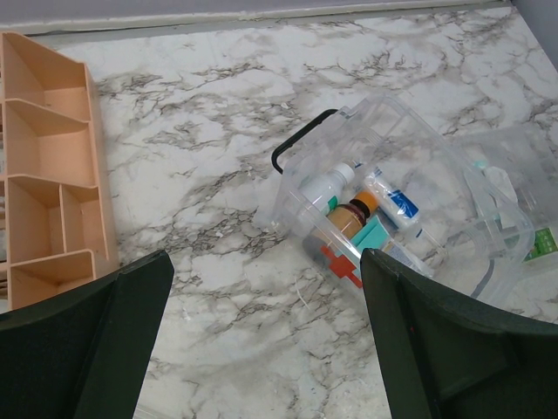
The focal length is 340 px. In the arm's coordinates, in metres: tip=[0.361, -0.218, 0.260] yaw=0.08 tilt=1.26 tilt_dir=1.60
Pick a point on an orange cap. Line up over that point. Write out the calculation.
Orange cap: at (364, 196)
Spot straight below the gripper: (238, 314)
Offset right in the image ≈ 0.143 m
Offset up in the image ≈ 0.131 m
Image right, in the arm's axes = (cos(yaw), sin(yaw)) = (cos(0.08), sin(0.08)) = (0.997, 0.080)
Image up, in the arm's axes = (-sin(yaw), cos(yaw)) = (-0.080, 0.997)
Move = offset right × image right + offset up × image up = 0.143 × (0.997, 0.080) + 0.131 × (-0.080, 0.997) = (0.132, 0.142) m
Target = tip + move = (0.361, -0.218) + (0.132, 0.142) = (0.493, -0.076) m
Length of the move = √(0.132² + 0.142²) = 0.194 m
Lined up to begin with (within 0.02 m)? 0.194 ≥ 0.02, so no
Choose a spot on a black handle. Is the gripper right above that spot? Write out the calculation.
Black handle: at (297, 135)
Spot straight below the gripper: (238, 314)
Offset right in the image ≈ 0.052 m
Offset up in the image ≈ 0.175 m
Image right, in the arm's axes = (cos(yaw), sin(yaw)) = (cos(0.08), sin(0.08)) = (0.997, 0.080)
Image up, in the arm's axes = (-sin(yaw), cos(yaw)) = (-0.080, 0.997)
Move = offset right × image right + offset up × image up = 0.052 × (0.997, 0.080) + 0.175 × (-0.080, 0.997) = (0.038, 0.179) m
Target = tip + move = (0.361, -0.218) + (0.038, 0.179) = (0.399, -0.039) m
Length of the move = √(0.038² + 0.179²) = 0.183 m
Lined up (within 0.02 m)? 0.183 ≥ 0.02, so no
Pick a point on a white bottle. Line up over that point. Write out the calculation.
White bottle: at (323, 191)
Spot straight below the gripper: (238, 314)
Offset right in the image ≈ 0.089 m
Offset up in the image ≈ 0.129 m
Image right, in the arm's axes = (cos(yaw), sin(yaw)) = (cos(0.08), sin(0.08)) = (0.997, 0.080)
Image up, in the arm's axes = (-sin(yaw), cos(yaw)) = (-0.080, 0.997)
Move = offset right × image right + offset up × image up = 0.089 × (0.997, 0.080) + 0.129 × (-0.080, 0.997) = (0.078, 0.136) m
Target = tip + move = (0.361, -0.218) + (0.078, 0.136) = (0.439, -0.082) m
Length of the move = √(0.078² + 0.136²) = 0.157 m
Lined up to begin with (within 0.02 m)? 0.157 ≥ 0.02, so no
